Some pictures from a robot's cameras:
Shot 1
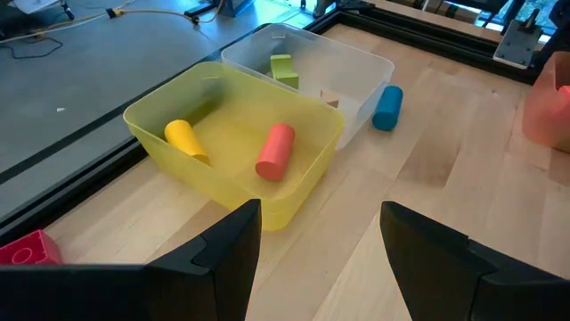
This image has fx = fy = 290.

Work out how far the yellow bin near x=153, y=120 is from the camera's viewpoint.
~30.2 centimetres

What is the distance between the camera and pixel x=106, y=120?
~163.3 centimetres

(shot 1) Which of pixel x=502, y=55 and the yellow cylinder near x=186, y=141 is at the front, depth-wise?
the yellow cylinder near x=186, y=141

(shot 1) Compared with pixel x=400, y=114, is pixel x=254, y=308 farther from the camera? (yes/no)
no

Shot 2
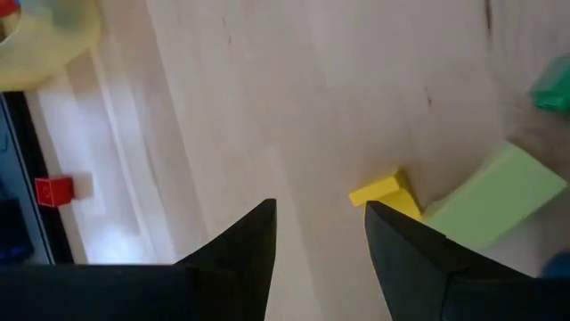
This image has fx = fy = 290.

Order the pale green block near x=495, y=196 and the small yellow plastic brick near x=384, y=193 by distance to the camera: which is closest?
the pale green block

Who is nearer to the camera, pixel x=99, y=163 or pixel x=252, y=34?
pixel x=252, y=34

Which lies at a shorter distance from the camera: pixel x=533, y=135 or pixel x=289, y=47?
pixel x=533, y=135

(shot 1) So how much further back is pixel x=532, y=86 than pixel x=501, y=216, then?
~15.9 centimetres

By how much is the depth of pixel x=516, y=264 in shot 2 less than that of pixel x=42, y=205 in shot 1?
9.2 centimetres

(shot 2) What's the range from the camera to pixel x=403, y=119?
~18.2 centimetres

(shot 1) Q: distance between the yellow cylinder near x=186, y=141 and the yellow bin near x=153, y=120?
~4.3 centimetres

